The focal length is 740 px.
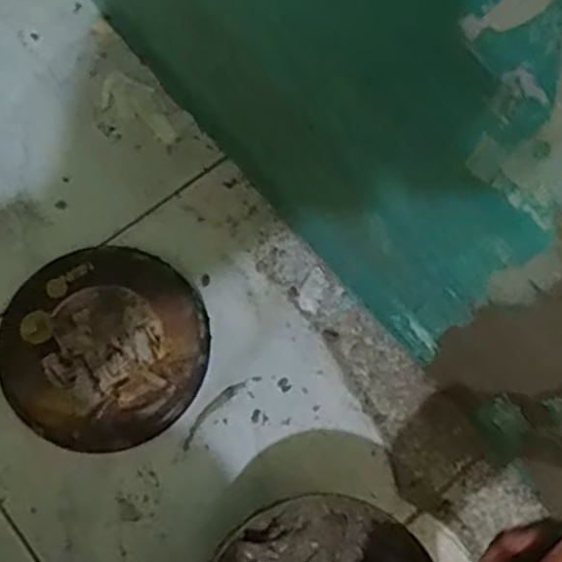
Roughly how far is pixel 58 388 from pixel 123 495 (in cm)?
8.7

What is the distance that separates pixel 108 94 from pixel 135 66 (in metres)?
0.033

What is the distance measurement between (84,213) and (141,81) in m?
0.121

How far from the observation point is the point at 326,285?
0.564 meters

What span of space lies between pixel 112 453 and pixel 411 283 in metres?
0.242

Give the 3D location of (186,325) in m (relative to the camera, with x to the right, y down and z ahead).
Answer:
(-0.069, 0.032, 0.544)

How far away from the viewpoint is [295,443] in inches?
20.89

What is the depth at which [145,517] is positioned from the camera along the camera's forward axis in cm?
51.7

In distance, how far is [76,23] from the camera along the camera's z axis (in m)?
0.631

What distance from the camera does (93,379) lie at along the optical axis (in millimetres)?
530

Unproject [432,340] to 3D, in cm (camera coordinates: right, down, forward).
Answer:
(10.3, 4.0, 49.8)

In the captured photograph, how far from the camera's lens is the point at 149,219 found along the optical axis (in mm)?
581

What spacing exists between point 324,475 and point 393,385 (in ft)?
0.271

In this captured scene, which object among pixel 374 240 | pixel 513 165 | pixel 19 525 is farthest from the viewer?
pixel 19 525

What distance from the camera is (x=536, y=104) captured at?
0.250 metres

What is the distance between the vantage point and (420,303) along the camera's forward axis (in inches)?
18.56

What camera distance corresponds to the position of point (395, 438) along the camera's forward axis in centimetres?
53.4

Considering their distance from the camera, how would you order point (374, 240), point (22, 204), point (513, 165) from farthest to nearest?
point (22, 204) → point (374, 240) → point (513, 165)

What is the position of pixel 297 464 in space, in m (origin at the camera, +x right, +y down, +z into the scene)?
(0.012, 0.131, 0.528)

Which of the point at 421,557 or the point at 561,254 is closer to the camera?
the point at 561,254

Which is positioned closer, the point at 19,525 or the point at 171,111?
the point at 19,525

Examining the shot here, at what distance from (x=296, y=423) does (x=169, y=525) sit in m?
0.112
